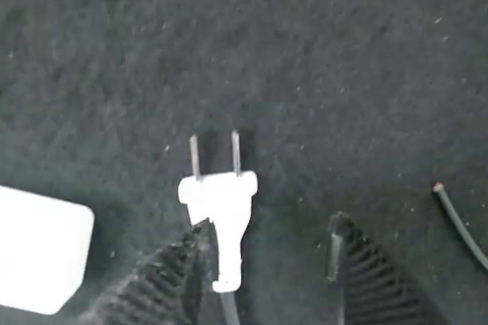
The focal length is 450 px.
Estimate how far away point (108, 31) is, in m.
0.13
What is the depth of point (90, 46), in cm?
13.3
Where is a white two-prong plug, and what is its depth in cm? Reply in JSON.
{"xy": [219, 197], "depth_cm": 13.8}
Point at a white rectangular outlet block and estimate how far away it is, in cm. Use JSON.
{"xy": [19, 242], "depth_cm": 13.2}
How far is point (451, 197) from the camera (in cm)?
15.0
